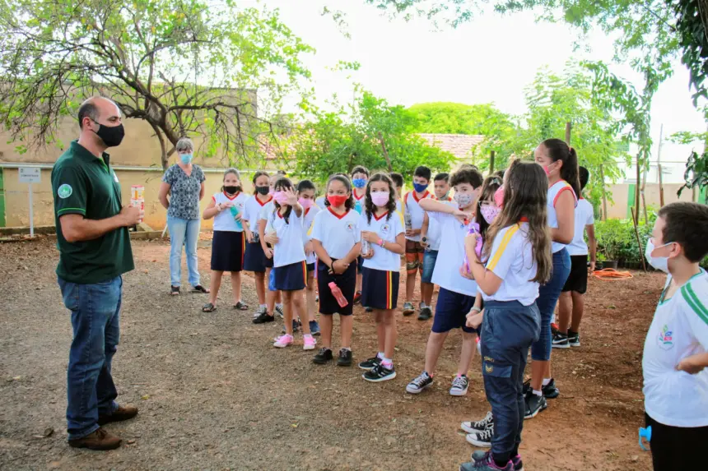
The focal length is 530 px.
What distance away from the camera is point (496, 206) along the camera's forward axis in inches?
140

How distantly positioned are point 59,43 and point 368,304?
10971 mm

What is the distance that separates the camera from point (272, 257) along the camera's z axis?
6.32m

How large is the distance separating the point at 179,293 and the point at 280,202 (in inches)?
128

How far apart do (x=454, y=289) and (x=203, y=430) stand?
2.12 m

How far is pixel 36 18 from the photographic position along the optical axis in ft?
38.8

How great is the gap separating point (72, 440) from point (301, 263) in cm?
272

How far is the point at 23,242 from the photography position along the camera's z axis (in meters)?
12.4

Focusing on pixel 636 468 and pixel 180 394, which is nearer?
pixel 636 468

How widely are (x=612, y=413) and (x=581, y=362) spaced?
1.36 meters

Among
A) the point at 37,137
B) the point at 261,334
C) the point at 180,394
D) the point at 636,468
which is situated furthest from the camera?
the point at 37,137

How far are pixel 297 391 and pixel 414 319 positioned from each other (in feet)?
9.83

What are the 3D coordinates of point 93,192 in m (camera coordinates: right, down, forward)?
(-1.64, -0.27, 3.34)

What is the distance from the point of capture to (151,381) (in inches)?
179

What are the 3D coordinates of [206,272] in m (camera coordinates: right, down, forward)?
(-2.80, 0.70, 10.08)

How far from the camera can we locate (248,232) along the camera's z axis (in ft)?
22.4

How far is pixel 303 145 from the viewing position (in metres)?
15.1

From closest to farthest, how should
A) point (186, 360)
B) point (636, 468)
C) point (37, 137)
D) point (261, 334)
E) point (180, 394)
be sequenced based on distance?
point (636, 468)
point (180, 394)
point (186, 360)
point (261, 334)
point (37, 137)

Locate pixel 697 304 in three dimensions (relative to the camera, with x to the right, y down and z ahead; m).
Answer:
(1.46, 0.29, 2.26)

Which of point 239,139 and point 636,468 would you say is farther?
point 239,139

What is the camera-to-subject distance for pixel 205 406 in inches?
160

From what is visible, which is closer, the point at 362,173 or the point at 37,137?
the point at 362,173

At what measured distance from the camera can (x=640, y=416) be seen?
4.08m
